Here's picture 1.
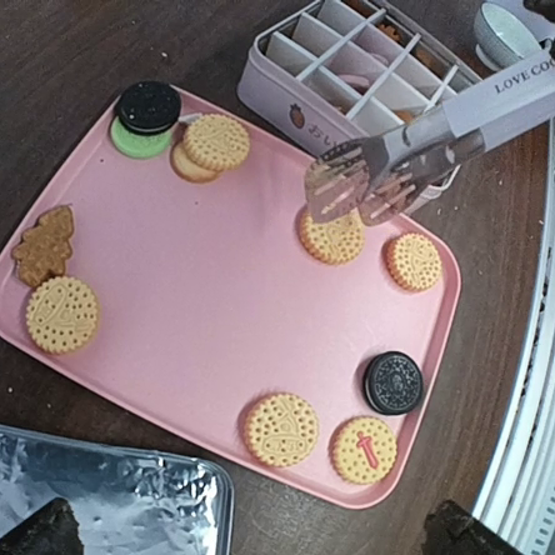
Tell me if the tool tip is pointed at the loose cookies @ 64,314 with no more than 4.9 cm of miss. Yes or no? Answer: No
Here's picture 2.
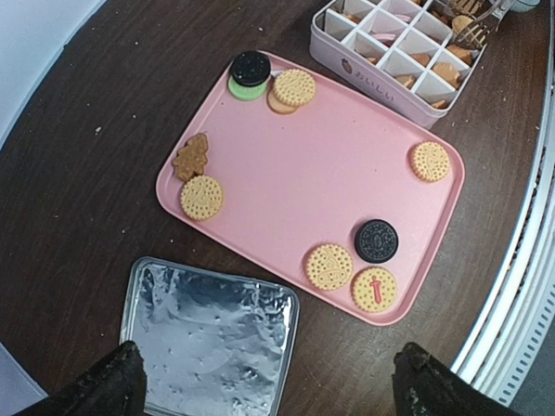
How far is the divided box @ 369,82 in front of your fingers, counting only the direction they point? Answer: 28.8 cm
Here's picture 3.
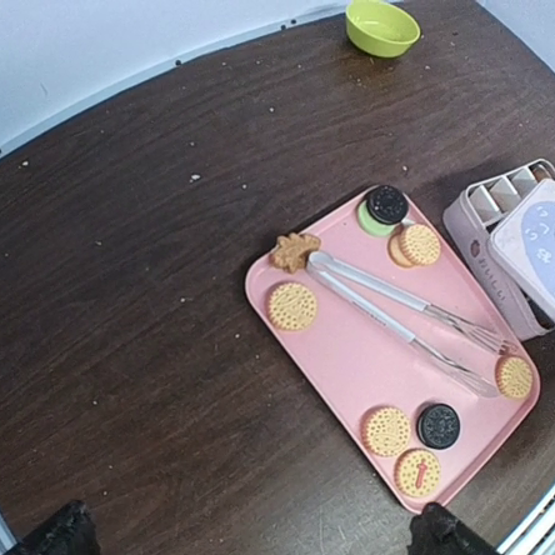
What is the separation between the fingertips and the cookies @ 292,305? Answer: 31.4 cm
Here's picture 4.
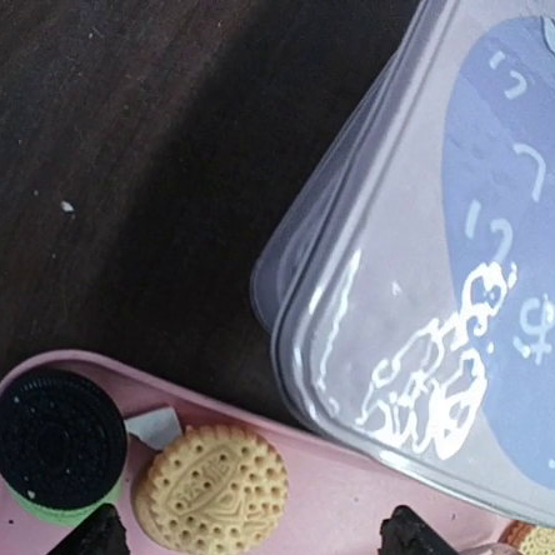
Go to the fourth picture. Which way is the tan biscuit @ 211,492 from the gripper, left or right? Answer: Left
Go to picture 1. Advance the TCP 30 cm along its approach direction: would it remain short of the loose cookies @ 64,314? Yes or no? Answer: No
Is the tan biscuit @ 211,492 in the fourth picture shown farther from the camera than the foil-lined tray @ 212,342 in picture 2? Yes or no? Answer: No
